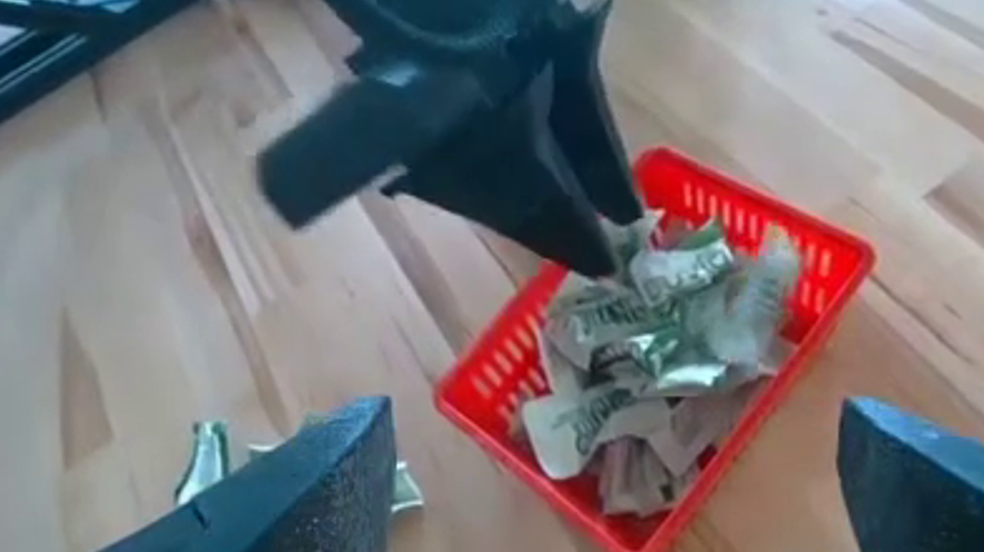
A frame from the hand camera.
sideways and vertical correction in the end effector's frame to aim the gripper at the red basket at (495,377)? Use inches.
1.4 to the left, 4.2 down

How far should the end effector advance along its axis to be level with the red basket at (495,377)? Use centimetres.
22.4

